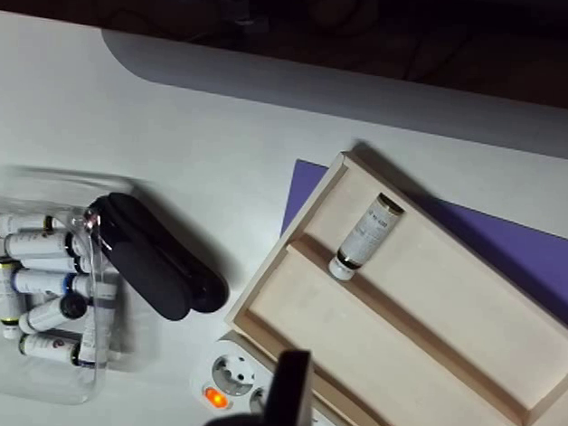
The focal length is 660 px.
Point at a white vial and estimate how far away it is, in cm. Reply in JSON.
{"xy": [379, 220], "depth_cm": 51.1}
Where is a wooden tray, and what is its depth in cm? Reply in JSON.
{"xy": [459, 378], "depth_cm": 54.5}
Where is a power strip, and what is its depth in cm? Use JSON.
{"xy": [231, 380], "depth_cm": 58.7}
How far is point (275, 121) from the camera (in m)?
0.53
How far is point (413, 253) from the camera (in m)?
0.53
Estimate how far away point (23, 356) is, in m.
0.65
